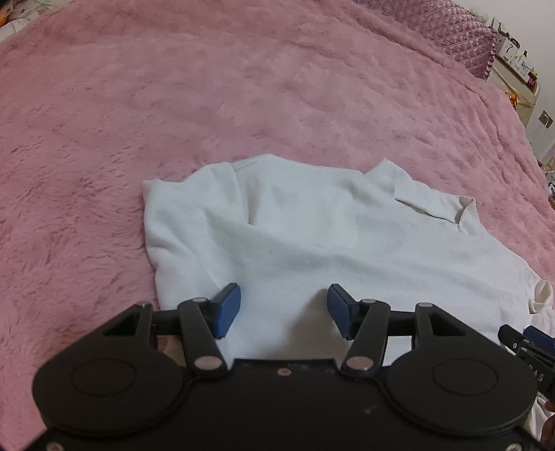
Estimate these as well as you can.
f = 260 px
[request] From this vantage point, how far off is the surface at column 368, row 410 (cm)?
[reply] 4.4 cm
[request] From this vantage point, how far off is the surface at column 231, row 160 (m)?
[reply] 0.220 m
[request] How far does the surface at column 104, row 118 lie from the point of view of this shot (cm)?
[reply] 21.6 cm
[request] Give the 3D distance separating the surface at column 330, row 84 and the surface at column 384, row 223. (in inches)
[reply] 14.2 in
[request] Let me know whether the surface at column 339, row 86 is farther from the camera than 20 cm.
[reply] yes
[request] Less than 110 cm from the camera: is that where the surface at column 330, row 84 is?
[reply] yes
